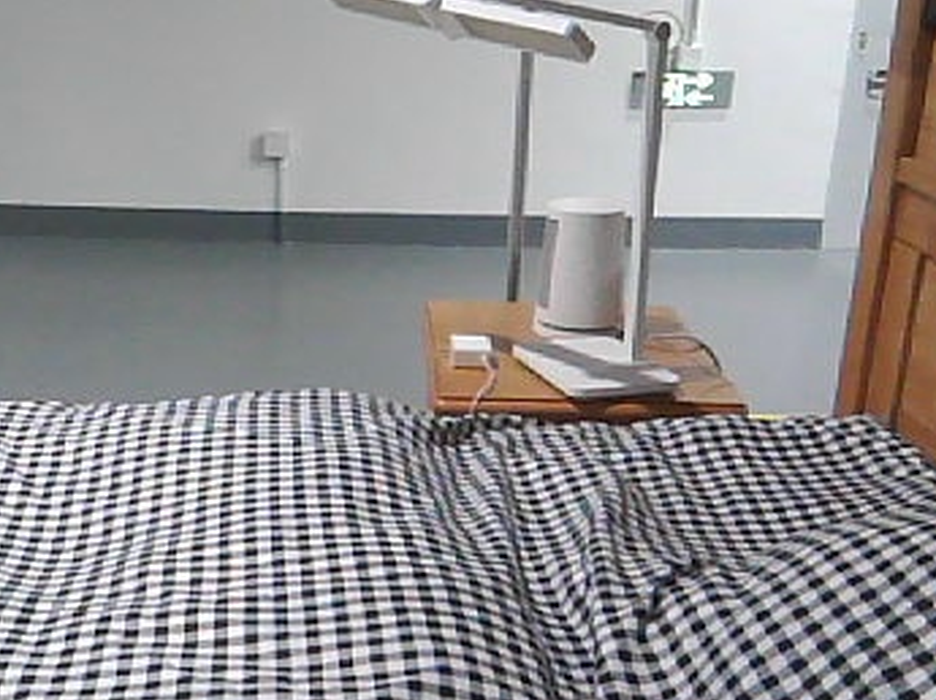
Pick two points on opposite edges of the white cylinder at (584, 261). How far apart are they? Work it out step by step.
Real size ≈ 18.8 cm
Edge pixels: (579, 332), (590, 200)
Size in pixels = √((590 - 579)² + (332 - 200)²) = 132 px
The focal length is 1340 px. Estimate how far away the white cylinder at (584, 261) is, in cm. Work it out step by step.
Distance = focal length × real size / size in pixels = 1340 × 18.8 / 132 = 190.8 cm
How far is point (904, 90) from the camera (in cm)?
139.6
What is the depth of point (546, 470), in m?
1.349
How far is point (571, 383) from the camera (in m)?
1.724
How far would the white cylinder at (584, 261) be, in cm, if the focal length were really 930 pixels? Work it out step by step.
Distance = focal length × real size / size in pixels = 930 × 18.8 / 132 = 132.5 cm
